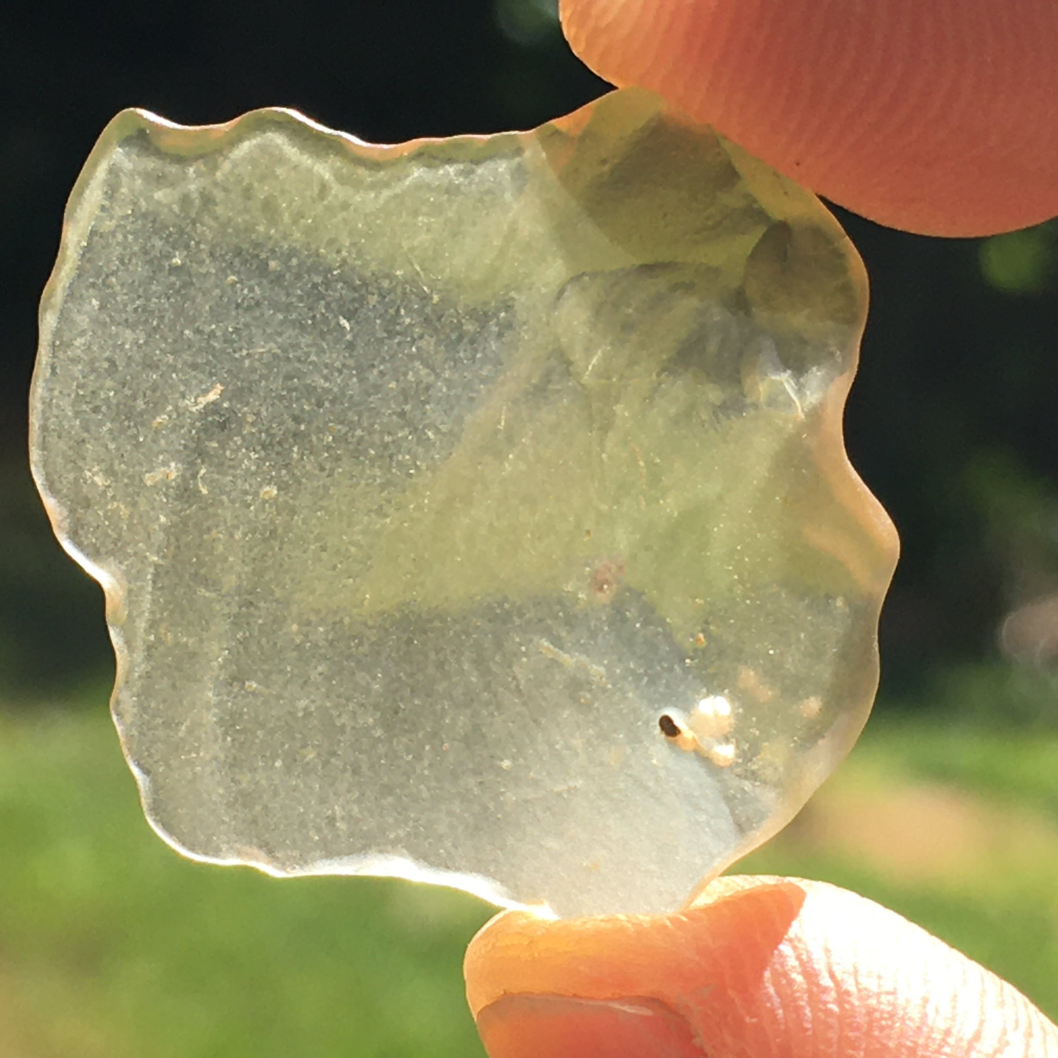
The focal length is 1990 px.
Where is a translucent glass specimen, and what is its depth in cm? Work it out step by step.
Position in the image: (464, 497)
Edges: (65, 256), (858, 726)
Size in the image = √((858 - 65)² + (726 - 256)²) = 922 px
Real size ≈ 3.5 cm
Depth = focal length · real size / size in the image = 1990 · 3.5 / 922 = 7.6 cm
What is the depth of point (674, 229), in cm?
7.5
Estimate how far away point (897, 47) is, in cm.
7.3
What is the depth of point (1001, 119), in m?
0.07
